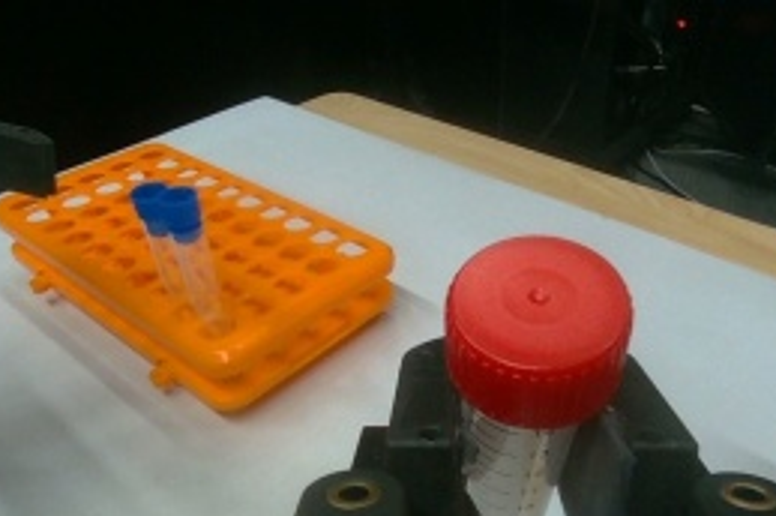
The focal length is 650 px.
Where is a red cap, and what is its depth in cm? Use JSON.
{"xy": [540, 313], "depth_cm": 7.2}
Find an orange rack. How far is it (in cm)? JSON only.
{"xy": [301, 265], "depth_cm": 34.7}
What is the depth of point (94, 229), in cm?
38.5
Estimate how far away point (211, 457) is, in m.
0.311
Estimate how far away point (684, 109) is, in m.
2.045
